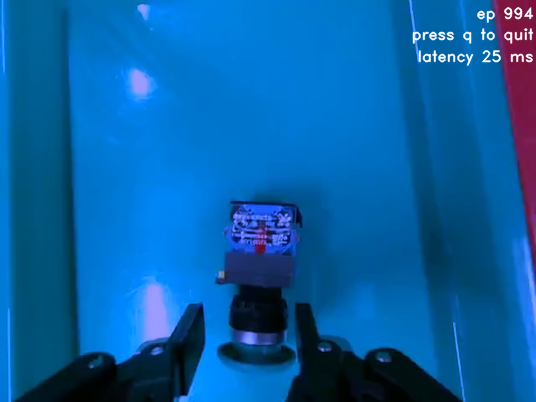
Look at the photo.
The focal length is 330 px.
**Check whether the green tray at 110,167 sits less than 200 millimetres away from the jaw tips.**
Yes

